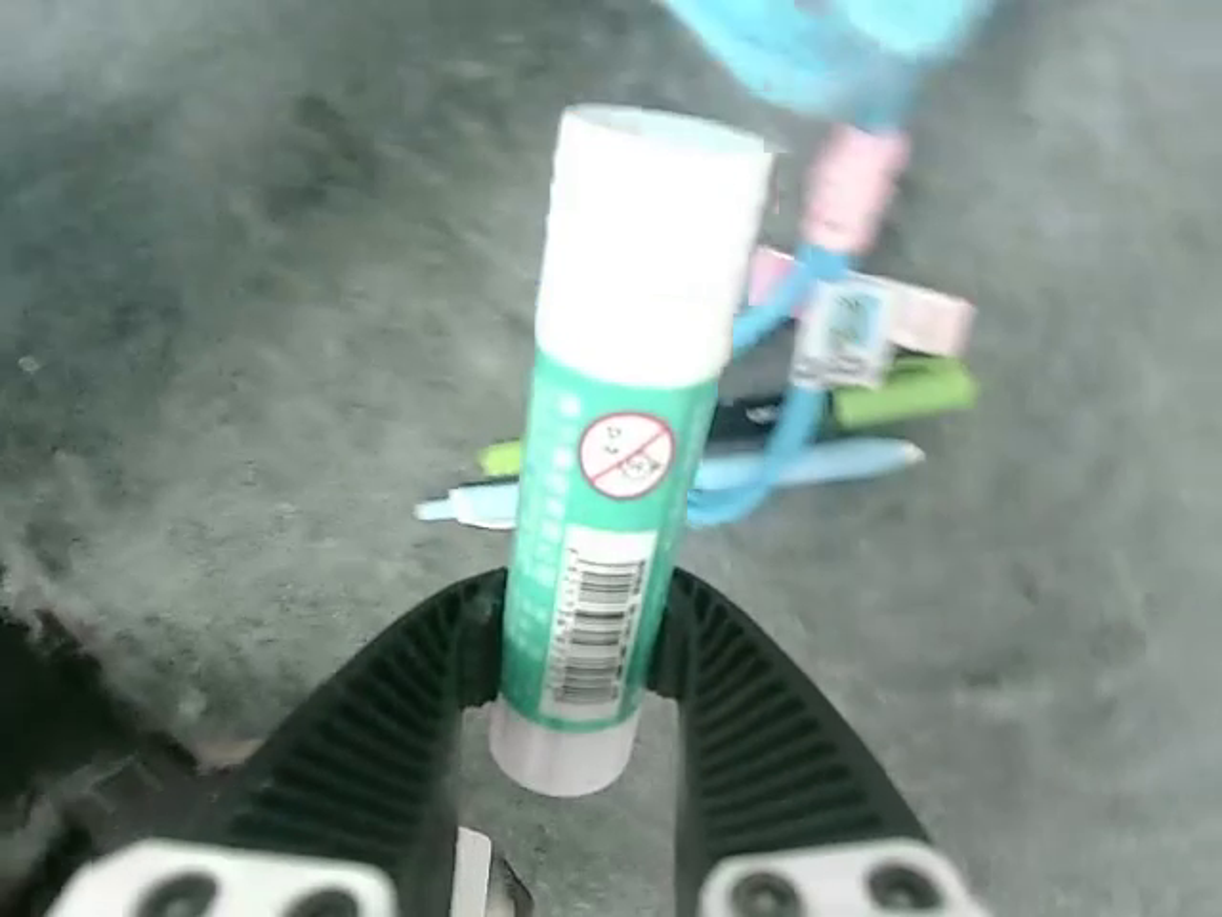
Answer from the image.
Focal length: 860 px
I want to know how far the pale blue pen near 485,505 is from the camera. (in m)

about 0.239 meters

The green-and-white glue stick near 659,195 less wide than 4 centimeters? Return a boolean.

true

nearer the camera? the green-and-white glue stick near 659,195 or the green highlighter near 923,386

the green-and-white glue stick

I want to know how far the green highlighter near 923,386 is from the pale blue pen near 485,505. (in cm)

about 12.8 centimeters

